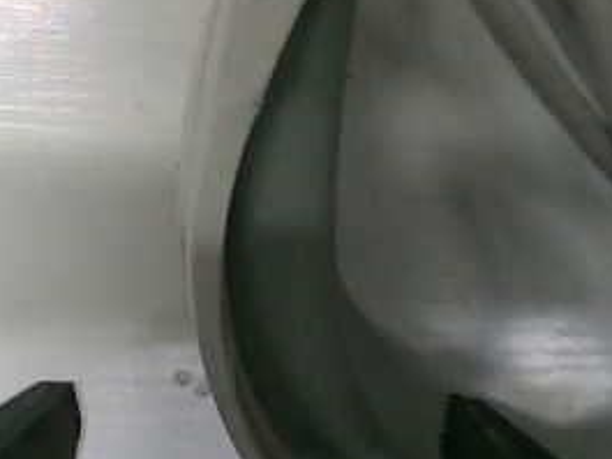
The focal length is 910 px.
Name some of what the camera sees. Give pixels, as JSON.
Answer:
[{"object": "curved band", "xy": [248, 187]}, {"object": "pale cable", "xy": [603, 49]}]

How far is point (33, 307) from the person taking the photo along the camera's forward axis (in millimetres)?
174

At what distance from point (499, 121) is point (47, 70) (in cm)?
8.5

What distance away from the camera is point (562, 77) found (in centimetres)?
17.1

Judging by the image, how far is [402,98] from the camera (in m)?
0.174

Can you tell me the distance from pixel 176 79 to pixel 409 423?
0.084 meters

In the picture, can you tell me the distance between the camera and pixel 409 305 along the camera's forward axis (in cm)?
18.6

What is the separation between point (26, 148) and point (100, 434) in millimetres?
60

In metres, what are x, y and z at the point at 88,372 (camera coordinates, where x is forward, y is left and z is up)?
(0.180, 0.044, -0.029)

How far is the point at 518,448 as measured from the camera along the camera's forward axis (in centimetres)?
11.7

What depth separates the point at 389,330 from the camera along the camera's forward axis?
0.187m

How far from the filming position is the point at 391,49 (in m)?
0.172

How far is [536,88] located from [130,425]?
104mm

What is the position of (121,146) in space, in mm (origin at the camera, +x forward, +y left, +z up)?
(169, 34, 15)

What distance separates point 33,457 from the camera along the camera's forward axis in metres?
0.123
